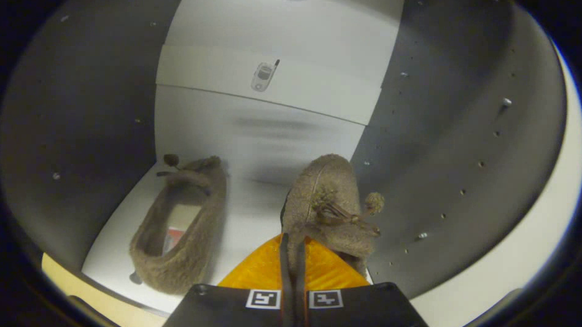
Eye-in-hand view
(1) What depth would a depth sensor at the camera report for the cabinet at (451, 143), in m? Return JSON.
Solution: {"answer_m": 0.134}
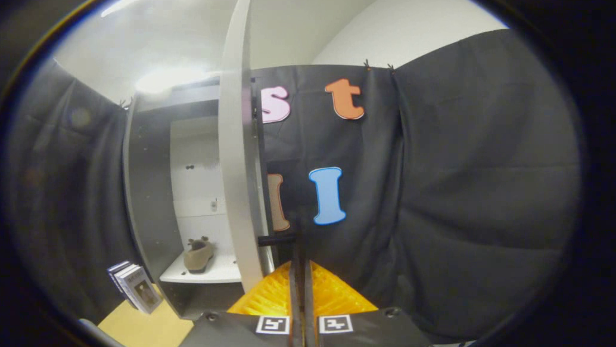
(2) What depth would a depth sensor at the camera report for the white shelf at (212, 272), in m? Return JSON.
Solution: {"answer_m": 0.433}
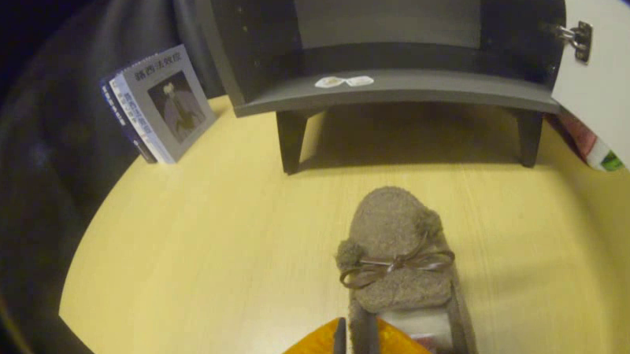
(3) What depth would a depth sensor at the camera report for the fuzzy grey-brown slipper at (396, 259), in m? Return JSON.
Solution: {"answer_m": 0.127}
